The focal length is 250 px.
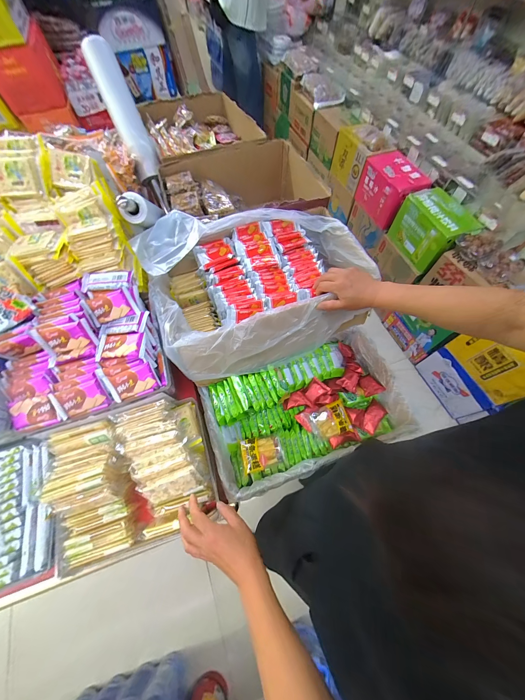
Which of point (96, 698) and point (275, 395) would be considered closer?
point (275, 395)

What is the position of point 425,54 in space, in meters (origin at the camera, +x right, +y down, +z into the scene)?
(0.912, -1.656, 1.420)

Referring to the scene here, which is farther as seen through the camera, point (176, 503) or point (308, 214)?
point (308, 214)

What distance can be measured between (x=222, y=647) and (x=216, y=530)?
1127 millimetres

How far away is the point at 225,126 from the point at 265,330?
1128mm

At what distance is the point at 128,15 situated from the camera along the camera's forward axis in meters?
1.419

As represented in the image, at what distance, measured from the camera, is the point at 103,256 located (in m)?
0.502

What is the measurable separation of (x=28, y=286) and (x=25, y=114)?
1.520 m

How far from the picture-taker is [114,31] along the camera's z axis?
1473mm

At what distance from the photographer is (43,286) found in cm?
50.8

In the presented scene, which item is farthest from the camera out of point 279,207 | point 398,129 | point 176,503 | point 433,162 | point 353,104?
point 353,104

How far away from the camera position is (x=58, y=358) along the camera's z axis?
455 millimetres

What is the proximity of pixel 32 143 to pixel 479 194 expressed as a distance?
157.5 cm

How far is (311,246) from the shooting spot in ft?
2.106

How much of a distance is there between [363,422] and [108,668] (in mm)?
1633

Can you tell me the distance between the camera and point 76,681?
100.8cm

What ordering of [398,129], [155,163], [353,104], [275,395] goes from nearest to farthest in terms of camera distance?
1. [275,395]
2. [155,163]
3. [398,129]
4. [353,104]

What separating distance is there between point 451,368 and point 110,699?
1906 millimetres

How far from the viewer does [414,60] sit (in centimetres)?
146.2

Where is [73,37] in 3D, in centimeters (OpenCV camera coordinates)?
(-102.5, -169.4, 135.0)

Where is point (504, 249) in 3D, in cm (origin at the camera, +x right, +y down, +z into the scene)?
(99.8, -41.3, 103.2)

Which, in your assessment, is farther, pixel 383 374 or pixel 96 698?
pixel 96 698

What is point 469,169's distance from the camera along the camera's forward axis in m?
1.176
